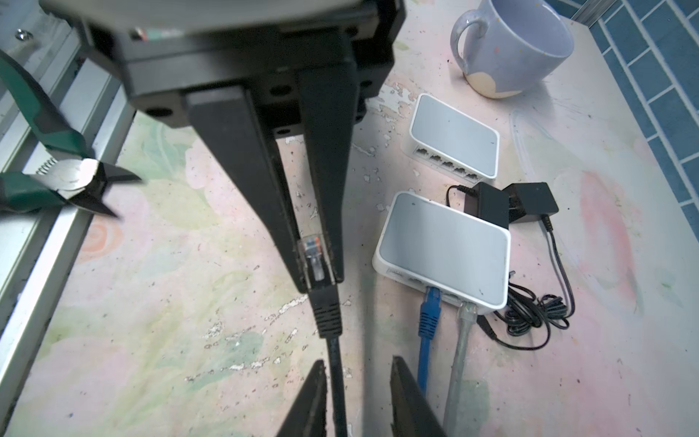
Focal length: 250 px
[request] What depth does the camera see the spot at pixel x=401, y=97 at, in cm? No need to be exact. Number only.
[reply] 30
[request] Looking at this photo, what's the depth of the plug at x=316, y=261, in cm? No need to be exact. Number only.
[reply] 10
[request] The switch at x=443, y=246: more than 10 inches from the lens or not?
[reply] Nope
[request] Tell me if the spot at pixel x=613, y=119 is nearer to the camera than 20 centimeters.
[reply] Nope
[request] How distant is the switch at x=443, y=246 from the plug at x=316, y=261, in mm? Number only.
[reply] 131
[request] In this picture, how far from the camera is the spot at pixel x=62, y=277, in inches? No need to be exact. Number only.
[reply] 6
